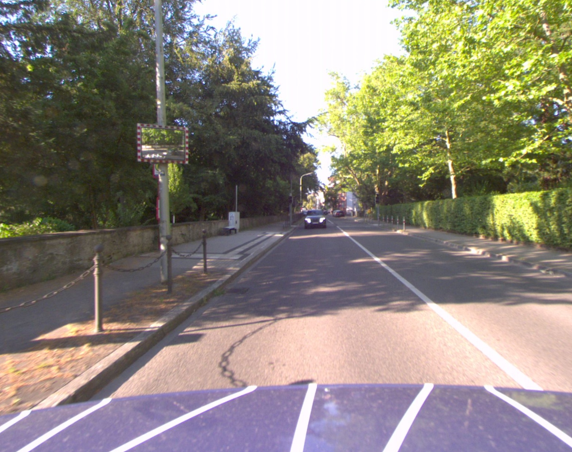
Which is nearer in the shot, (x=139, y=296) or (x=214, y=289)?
(x=139, y=296)

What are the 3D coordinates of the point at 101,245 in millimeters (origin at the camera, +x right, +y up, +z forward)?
(-4788, -497, 9231)

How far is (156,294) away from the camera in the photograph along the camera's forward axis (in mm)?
6969

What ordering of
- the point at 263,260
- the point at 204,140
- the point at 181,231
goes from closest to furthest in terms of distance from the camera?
the point at 263,260 → the point at 181,231 → the point at 204,140

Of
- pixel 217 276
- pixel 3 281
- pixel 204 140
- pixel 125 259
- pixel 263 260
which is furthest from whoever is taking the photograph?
pixel 204 140

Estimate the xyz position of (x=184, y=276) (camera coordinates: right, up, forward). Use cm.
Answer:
(-254, -123, 872)

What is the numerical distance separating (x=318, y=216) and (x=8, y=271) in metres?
24.0

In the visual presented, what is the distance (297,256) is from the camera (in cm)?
1237

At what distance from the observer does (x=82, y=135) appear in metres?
9.98

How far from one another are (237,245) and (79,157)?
6.98 meters

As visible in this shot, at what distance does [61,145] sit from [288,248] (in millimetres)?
9024

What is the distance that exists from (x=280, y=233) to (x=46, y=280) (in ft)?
51.3

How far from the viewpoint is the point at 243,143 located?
2765 centimetres

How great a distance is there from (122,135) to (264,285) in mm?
8616

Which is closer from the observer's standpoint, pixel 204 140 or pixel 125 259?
pixel 125 259

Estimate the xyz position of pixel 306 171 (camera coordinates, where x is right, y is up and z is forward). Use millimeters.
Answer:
(4273, 12178, 76448)

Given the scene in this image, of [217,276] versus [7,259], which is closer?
[7,259]

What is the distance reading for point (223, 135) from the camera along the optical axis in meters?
23.4

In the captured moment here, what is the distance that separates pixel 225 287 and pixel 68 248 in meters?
3.66

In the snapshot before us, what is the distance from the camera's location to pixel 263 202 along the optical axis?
40.0 meters

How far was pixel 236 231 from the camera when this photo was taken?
20.8 m

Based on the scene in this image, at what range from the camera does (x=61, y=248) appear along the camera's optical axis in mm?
7876

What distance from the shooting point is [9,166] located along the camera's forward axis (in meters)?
9.01
